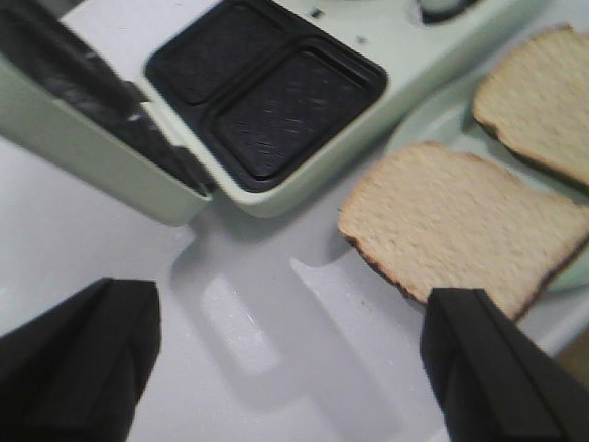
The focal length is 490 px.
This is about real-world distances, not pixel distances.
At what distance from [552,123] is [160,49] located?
1.177 feet

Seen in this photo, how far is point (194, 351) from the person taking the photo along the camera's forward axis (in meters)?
0.380

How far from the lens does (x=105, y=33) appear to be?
2.230 ft

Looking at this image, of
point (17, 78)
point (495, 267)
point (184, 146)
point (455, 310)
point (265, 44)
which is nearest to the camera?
point (455, 310)

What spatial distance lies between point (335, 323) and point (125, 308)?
26.2 centimetres

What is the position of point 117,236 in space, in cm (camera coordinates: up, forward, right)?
(-1.5, 47.6, -16.9)

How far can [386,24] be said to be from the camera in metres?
0.387

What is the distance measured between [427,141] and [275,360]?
18.7cm

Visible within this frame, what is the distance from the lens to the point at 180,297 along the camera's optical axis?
412 millimetres

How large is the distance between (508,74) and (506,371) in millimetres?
337

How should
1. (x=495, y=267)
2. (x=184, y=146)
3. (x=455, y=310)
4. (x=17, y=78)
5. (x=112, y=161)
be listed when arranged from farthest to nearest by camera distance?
(x=184, y=146) → (x=495, y=267) → (x=112, y=161) → (x=17, y=78) → (x=455, y=310)

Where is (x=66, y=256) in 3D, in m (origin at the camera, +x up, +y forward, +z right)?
(-0.035, 0.491, -0.224)

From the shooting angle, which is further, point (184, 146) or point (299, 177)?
point (184, 146)

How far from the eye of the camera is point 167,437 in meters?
0.355

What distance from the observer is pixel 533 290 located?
0.277 m

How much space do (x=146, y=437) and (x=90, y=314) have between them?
1.007 feet

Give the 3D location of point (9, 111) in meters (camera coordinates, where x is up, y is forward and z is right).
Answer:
(0.049, 0.220, -0.126)

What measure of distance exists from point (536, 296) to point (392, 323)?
0.301 feet

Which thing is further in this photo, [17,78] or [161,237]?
[161,237]

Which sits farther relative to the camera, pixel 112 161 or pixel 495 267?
pixel 495 267

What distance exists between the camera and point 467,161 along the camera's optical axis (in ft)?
1.086

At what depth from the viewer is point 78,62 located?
34.8cm

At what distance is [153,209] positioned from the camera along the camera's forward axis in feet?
0.973
